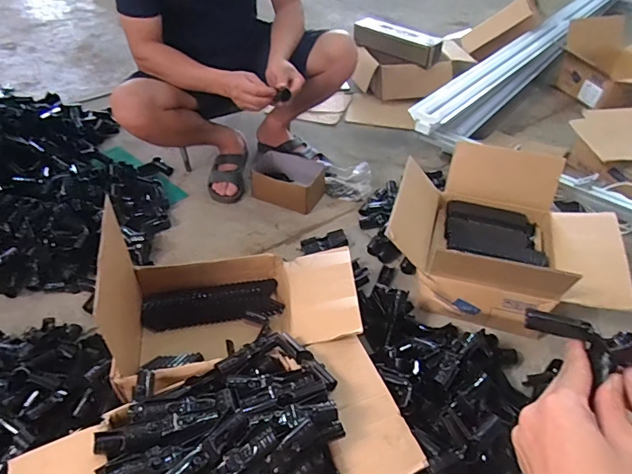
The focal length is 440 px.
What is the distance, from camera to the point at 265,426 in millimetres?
620

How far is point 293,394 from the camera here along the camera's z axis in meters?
0.671

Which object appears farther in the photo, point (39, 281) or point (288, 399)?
point (39, 281)

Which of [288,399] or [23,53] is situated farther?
[23,53]

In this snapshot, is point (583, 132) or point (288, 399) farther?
point (583, 132)

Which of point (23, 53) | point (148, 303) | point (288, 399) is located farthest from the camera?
point (23, 53)

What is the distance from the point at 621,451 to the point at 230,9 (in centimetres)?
128.2

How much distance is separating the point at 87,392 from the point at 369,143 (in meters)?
1.178

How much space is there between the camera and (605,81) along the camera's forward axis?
1599mm

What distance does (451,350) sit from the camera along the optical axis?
78.5 centimetres

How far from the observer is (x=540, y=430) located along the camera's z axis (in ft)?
1.032

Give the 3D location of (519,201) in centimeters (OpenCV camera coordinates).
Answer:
(51.8, -9.1, 111.7)

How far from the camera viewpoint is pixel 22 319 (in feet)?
3.208

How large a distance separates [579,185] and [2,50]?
2.431 meters

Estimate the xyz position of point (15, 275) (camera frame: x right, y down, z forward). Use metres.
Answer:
(-0.705, 0.090, 1.029)

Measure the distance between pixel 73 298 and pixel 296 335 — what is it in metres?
0.558

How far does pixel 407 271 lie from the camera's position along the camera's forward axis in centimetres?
110.6

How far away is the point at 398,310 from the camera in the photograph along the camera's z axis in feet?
3.042

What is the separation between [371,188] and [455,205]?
0.258m

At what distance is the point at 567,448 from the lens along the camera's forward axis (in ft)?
0.976

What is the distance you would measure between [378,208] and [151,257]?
625mm

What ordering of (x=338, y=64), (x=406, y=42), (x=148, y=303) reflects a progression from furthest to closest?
1. (x=406, y=42)
2. (x=338, y=64)
3. (x=148, y=303)

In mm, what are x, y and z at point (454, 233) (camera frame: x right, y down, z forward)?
(347, -9, 1099)
